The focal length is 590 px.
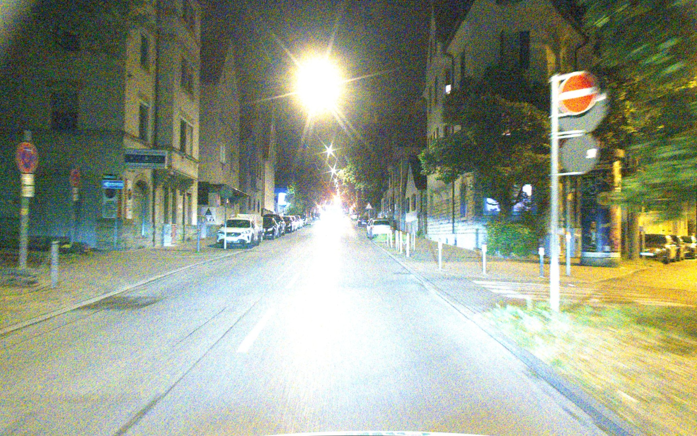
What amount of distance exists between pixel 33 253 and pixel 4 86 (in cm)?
690

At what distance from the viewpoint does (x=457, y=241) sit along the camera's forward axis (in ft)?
105

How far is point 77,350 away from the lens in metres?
7.04

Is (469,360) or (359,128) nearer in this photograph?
(469,360)

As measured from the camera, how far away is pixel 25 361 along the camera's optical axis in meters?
6.50

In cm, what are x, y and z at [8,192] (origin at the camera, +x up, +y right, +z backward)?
(84, -1362, -2307)

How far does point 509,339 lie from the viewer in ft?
23.9

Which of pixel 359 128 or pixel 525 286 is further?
pixel 359 128

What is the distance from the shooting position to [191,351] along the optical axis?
685cm

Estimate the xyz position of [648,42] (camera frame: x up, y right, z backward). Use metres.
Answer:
(1.68, 3.02, -6.01)

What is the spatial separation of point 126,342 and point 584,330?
588cm

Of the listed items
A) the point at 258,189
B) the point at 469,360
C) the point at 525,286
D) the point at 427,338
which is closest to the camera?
the point at 469,360

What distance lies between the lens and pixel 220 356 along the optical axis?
6.71 meters

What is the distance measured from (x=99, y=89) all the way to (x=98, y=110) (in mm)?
826

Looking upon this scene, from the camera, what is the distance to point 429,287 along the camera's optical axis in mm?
13361

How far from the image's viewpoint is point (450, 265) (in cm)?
1929

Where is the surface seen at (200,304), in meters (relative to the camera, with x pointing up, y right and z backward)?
(-1.55, -2.79, -10.62)

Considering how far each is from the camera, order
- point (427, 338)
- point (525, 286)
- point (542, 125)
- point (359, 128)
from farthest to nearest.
point (359, 128) > point (542, 125) > point (525, 286) > point (427, 338)

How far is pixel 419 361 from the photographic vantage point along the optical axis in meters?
6.52

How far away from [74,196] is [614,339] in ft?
71.0

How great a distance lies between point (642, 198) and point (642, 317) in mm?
4417

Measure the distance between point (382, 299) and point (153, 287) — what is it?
17.6 feet

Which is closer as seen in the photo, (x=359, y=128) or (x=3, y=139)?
(x=3, y=139)
